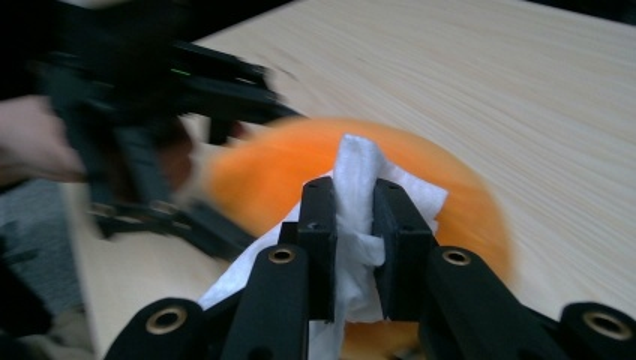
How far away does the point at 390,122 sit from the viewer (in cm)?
31.4

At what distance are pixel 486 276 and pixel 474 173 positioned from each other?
0.727 ft

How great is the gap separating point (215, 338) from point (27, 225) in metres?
1.587

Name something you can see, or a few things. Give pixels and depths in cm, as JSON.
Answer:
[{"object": "toy", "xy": [255, 176], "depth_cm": 11.8}, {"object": "wipe", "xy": [360, 218], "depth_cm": 9.4}]

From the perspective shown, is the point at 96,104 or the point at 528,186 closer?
the point at 96,104

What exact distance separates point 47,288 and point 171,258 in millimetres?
1130

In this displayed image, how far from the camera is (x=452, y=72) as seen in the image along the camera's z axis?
35.7 cm

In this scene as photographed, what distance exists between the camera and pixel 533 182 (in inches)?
9.75

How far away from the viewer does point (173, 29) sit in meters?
0.143

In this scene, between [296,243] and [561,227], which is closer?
[296,243]

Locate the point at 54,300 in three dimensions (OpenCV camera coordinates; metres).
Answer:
(-0.814, 0.375, 1.002)

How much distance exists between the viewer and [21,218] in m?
1.251

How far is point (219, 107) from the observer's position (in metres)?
0.183

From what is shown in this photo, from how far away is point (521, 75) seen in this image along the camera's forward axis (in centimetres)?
33.8

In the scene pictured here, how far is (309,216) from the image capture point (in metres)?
0.077

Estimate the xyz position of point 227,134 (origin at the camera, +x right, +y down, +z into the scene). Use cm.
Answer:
(-5.7, -2.9, 20.8)

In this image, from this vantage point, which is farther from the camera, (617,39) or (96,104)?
(617,39)

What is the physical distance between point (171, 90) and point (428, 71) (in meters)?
0.293
